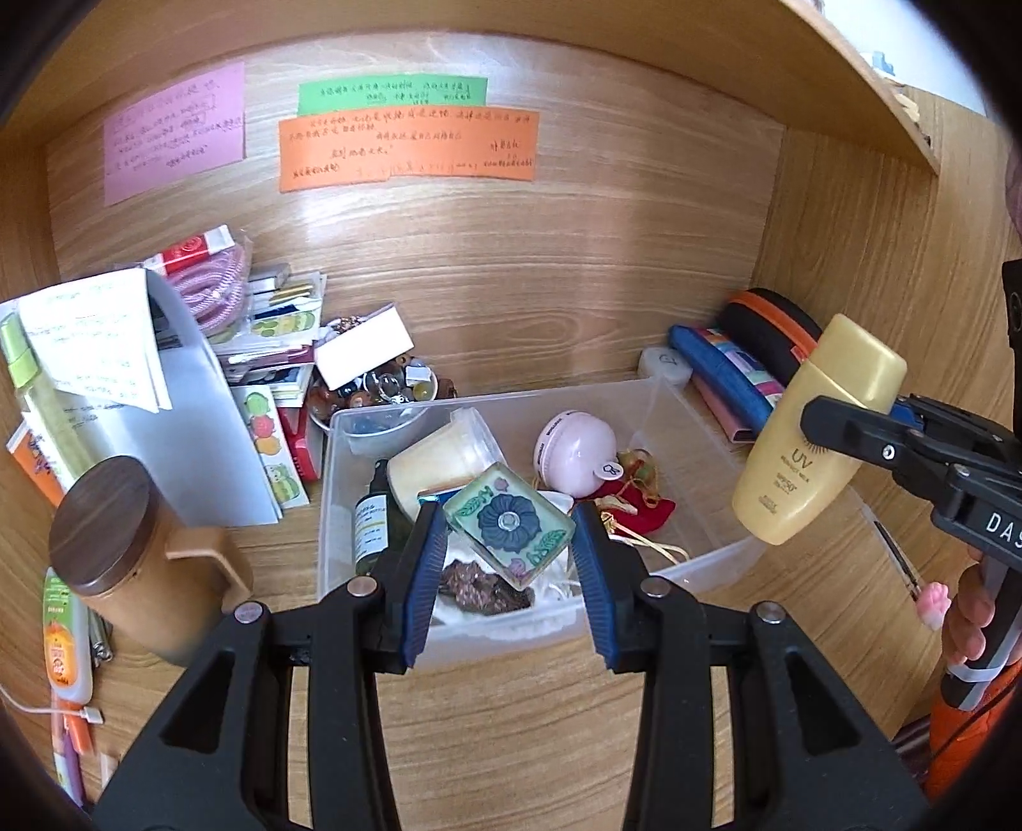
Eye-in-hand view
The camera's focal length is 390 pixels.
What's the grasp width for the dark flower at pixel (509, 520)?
1.9 centimeters.

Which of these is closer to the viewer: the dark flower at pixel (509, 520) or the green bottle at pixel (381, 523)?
The dark flower.

